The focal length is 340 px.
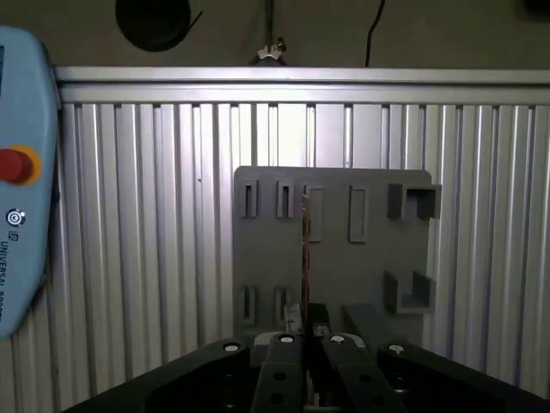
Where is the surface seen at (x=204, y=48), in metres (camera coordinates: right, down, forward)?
(-0.243, -0.548, 1.147)

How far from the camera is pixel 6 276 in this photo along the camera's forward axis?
0.32 m

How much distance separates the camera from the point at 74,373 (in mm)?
367

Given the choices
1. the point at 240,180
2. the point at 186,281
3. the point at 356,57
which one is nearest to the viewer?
the point at 240,180

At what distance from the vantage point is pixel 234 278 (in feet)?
1.17

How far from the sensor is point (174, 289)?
14.22 inches

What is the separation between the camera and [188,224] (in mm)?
357

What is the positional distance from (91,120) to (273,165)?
0.19 m

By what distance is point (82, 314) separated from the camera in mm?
359

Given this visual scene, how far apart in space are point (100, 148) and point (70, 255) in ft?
0.38

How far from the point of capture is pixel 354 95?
351mm

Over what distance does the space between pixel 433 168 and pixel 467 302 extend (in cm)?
15.4

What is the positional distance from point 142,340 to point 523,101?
482mm

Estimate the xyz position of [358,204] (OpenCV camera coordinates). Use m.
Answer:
(0.084, -0.006, 0.345)

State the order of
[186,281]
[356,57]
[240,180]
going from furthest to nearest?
[356,57], [186,281], [240,180]

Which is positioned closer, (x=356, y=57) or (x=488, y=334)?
(x=488, y=334)

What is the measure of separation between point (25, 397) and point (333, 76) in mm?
476

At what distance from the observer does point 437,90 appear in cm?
35.5

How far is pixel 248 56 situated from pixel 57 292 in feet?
3.33

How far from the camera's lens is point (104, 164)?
0.35 metres

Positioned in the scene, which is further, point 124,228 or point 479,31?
point 479,31

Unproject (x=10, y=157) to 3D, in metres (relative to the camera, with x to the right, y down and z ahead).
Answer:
(-0.232, -0.046, 0.294)

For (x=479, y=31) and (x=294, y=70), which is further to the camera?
(x=479, y=31)
